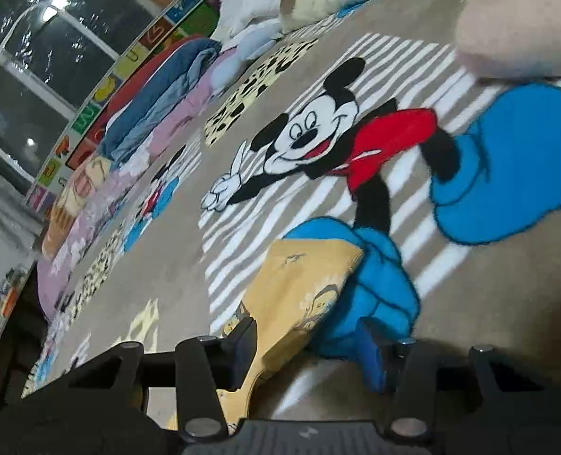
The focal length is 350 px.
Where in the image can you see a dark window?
(18,66)

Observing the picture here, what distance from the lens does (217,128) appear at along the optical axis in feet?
2.05

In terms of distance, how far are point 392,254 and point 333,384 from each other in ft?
0.22

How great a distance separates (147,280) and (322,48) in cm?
41.1

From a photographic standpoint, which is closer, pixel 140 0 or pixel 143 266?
pixel 143 266

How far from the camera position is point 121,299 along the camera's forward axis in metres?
0.48

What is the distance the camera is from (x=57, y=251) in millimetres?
1344

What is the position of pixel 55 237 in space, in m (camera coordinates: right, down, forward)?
(-1.002, 0.033, 1.334)

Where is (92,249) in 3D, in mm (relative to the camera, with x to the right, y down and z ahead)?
(-672, 72, 1131)

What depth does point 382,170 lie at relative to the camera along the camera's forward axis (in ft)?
0.69

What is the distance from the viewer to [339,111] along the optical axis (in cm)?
30.8

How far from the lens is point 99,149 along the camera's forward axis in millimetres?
1293

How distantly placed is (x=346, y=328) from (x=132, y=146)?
3.978 feet

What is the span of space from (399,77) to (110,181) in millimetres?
1224

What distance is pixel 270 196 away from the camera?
0.986 feet

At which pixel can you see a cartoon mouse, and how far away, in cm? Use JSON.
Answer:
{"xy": [325, 137], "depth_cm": 29.8}

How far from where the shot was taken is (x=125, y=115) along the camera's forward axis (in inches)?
45.99

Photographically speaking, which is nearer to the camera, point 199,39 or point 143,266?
point 143,266

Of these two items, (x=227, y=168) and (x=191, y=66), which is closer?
(x=227, y=168)
